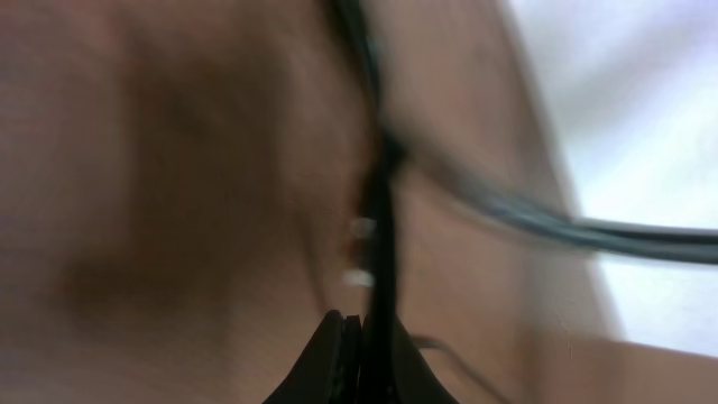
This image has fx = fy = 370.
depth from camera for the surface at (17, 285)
10.8 cm

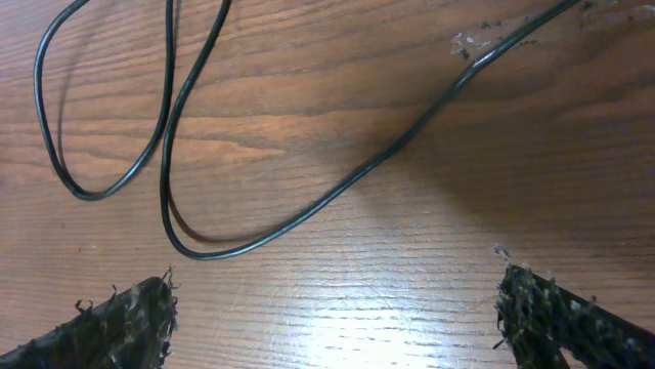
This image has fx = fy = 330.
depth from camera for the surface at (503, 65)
16.1 cm

